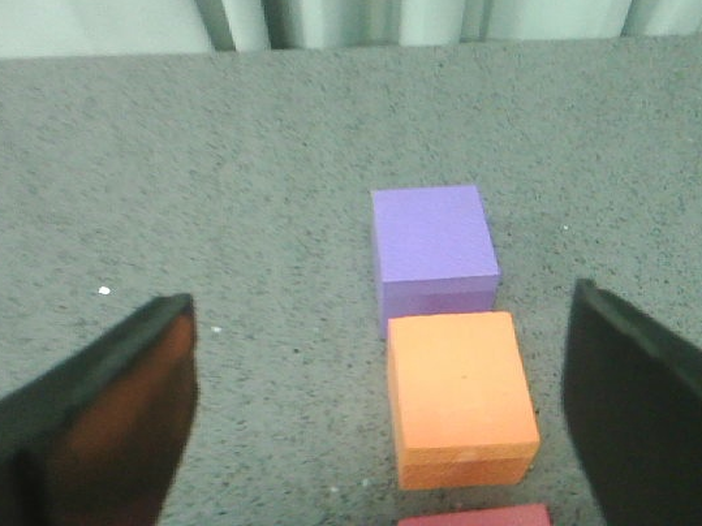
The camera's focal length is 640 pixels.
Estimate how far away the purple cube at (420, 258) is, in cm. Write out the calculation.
Physical size ≈ 6.2 cm
Edges: (376, 264), (494, 250)
Size in the image = sqrt((494 - 376)^2 + (264 - 250)^2) = 119 px
Distance from the camera = focal length * physical size / size in the image = 640 * 6.2 / 119 = 33.3 cm
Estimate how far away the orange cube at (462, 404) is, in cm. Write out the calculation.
Physical size ≈ 7.9 cm
Edges: (456, 314), (469, 484)
Size in the image = sqrt((469 - 456)^2 + (484 - 314)^2) = 170 px
Distance from the camera = focal length * physical size / size in the image = 640 * 7.9 / 170 = 29.7 cm
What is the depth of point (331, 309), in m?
0.38
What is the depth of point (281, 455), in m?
0.32
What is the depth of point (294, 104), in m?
0.50
